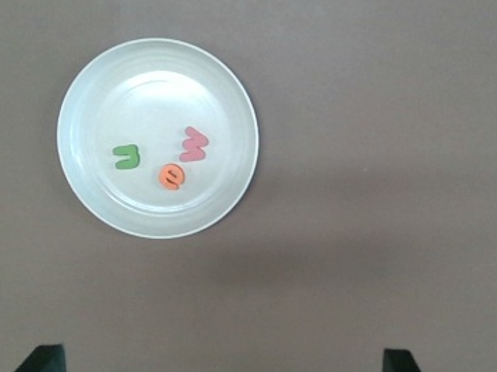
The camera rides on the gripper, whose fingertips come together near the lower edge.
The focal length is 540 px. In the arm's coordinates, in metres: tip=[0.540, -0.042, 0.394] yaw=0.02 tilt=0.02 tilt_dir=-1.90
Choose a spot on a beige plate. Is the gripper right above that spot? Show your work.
Beige plate: pixel (122, 92)
Where the gripper would land: (252, 175)
Offset right in the picture ≈ -0.129 m
Offset up in the picture ≈ 0.084 m
Picture right, in the arm's axes = (cos(yaw), sin(yaw)) = (cos(0.02), sin(0.02)) = (1.000, 0.020)
Picture up, in the arm's axes = (-sin(yaw), cos(yaw)) = (-0.020, 1.000)
Move = offset right · picture right + offset up · picture up = -0.129 · (1.000, 0.020) + 0.084 · (-0.020, 1.000) = (-0.131, 0.081) m
New position = tip + move = (0.540, -0.042) + (-0.131, 0.081) = (0.409, 0.039) m
Distance to move = √((-0.131)² + 0.081²) = 0.154 m
Lined up (within 0.02 m)? 0.154 ≥ 0.02, so no
